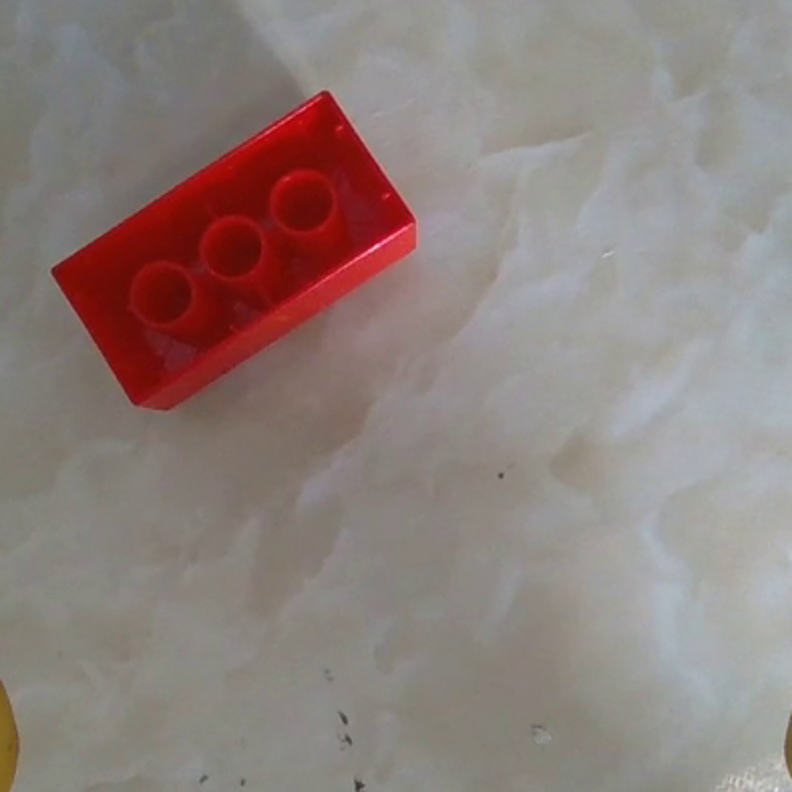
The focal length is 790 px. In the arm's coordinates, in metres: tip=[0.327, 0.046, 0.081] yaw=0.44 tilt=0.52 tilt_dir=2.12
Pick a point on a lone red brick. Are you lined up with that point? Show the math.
Lone red brick: pixel (238, 250)
Spot straight below the gripper: (423, 609)
Error right in the image ≈ -0.035 m
Error up in the image ≈ 0.072 m
Image right, in the arm's axes = (cos(yaw), sin(yaw)) = (cos(0.44), sin(0.44)) = (0.905, 0.426)
Image up, in the arm's axes = (-sin(yaw), cos(yaw)) = (-0.426, 0.905)
Move = error right × image right + error up × image up = -0.035 × (0.905, 0.426) + 0.072 × (-0.426, 0.905) = (-0.062, 0.050) m
Target = tip + move = (0.327, 0.046) + (-0.062, 0.050) = (0.265, 0.096) m
Length of the move = √((-0.062)² + 0.050²) = 0.080 m
Lined up (within 0.02 m)? 0.080 ≥ 0.02, so no
